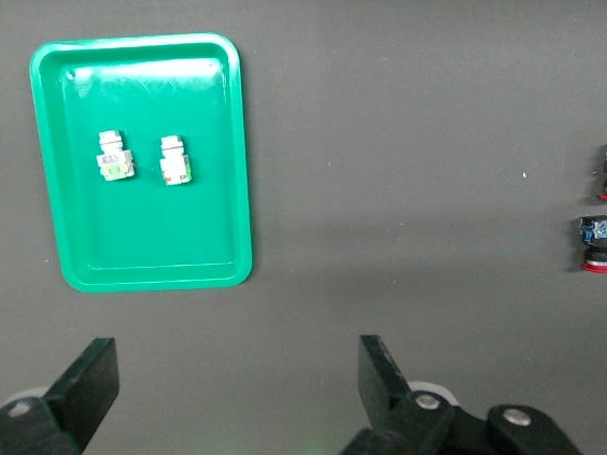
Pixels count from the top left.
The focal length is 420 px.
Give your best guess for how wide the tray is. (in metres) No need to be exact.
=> It's about 0.26 metres across.
